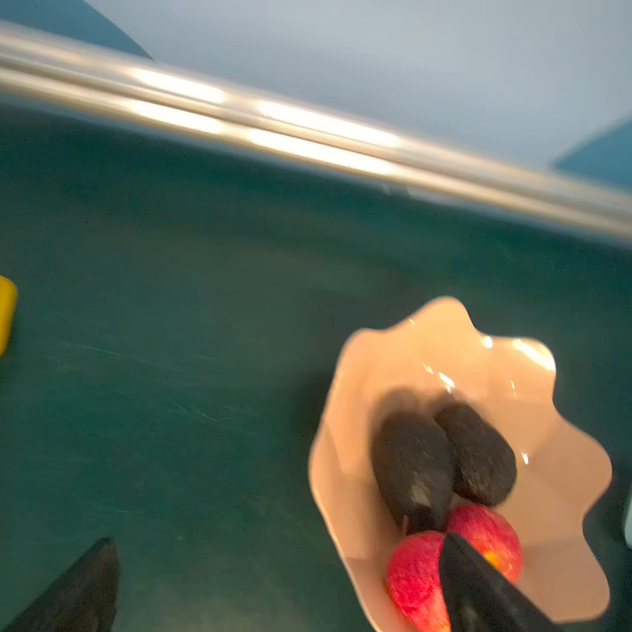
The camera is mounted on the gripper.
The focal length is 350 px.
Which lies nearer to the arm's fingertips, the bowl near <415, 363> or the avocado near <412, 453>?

avocado

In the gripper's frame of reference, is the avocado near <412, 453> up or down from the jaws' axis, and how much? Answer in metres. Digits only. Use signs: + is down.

0.101

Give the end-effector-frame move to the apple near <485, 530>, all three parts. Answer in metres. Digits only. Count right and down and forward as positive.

[0.141, 0.138, 0.095]

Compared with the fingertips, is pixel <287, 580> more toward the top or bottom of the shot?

bottom

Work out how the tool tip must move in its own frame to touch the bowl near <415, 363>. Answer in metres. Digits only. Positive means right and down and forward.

[0.115, 0.074, 0.192]

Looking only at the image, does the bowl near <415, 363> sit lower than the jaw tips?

no

